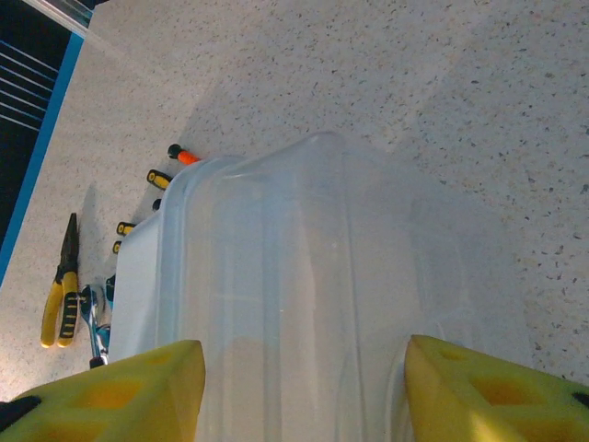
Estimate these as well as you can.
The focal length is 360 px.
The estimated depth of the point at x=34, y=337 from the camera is 46 cm.
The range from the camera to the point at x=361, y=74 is 28 cm.
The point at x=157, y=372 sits 7 cm from the camera.
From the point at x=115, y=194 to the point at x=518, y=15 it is 42 cm.
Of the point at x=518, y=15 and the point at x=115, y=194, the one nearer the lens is the point at x=518, y=15.
